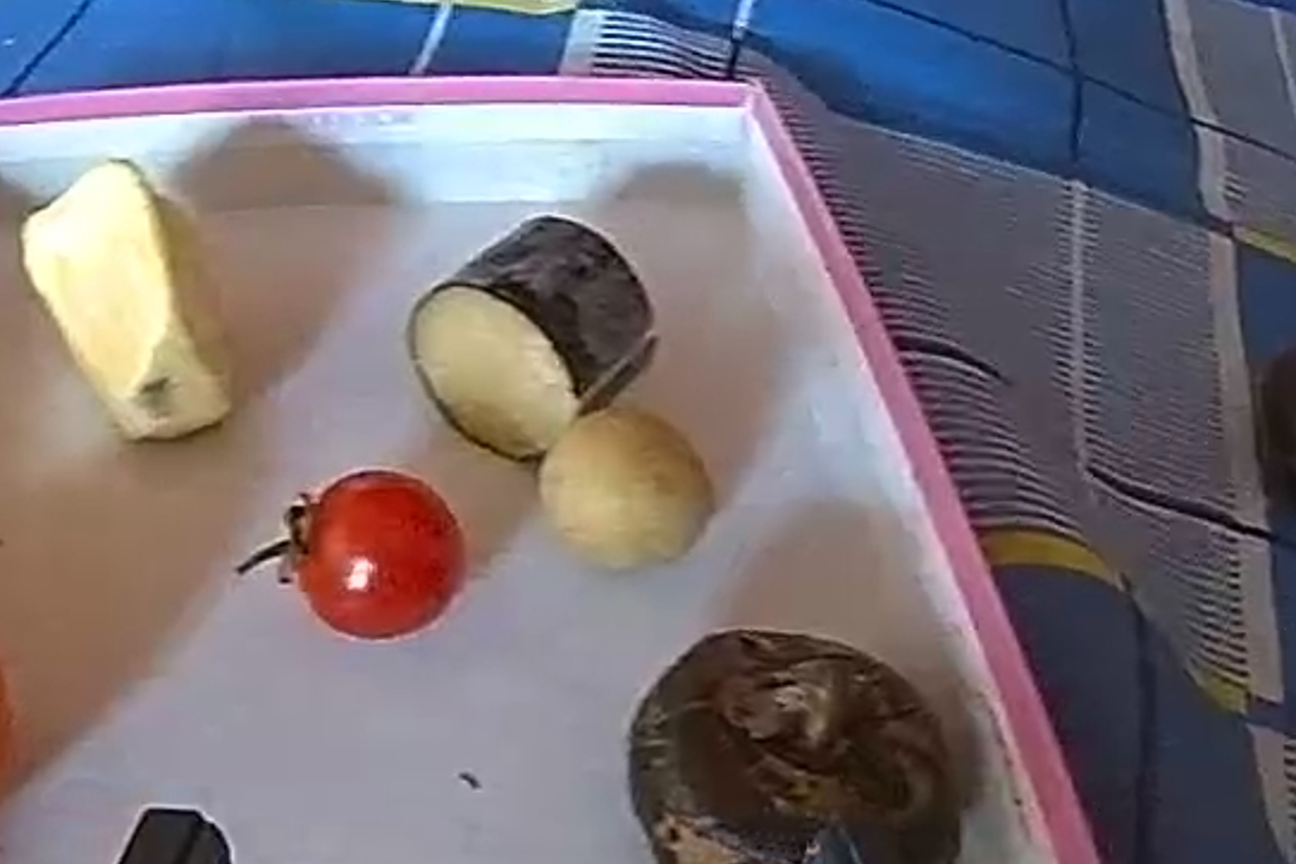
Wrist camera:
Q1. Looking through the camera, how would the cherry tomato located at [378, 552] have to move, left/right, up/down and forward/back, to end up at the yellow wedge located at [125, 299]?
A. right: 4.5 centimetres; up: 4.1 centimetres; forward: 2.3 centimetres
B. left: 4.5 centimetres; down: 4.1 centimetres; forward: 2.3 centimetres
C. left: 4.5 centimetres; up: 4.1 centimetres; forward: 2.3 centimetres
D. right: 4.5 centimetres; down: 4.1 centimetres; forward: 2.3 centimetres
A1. C.

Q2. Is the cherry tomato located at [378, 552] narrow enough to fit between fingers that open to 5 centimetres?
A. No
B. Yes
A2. B.

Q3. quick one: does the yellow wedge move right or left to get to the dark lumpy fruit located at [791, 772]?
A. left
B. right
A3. B.

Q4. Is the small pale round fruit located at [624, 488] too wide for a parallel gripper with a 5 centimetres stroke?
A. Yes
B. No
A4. B.

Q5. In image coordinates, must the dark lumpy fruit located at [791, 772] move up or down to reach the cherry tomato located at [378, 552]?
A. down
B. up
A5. B.

